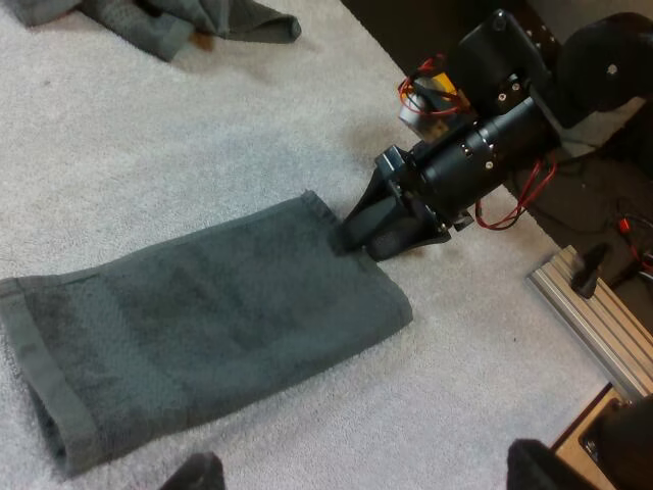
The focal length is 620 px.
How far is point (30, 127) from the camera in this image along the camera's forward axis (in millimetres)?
454

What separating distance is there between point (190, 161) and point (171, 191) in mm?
37

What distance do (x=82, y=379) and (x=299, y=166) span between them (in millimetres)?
262

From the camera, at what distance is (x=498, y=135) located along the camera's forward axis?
1.513 feet

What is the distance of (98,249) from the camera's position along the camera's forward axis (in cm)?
42.3

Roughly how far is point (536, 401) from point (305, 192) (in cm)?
26.8

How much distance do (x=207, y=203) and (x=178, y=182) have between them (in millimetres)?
28

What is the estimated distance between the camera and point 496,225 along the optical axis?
632 mm

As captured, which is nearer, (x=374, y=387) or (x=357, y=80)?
(x=374, y=387)

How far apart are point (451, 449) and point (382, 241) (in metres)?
0.171

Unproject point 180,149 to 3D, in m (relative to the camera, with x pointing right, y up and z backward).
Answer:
(-0.127, 0.086, -0.503)

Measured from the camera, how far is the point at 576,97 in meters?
0.423

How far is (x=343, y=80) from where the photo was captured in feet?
2.119

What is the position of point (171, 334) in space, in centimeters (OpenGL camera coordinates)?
(-11.1, -5.2, -41.5)

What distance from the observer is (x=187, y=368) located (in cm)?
40.8

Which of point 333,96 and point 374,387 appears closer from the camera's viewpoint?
point 374,387

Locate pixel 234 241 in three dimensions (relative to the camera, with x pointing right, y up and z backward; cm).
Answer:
(-7.9, 1.1, -47.1)

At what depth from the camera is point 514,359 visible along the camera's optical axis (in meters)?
0.551

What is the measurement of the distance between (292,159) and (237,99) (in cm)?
7.6

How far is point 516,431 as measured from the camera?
512 millimetres
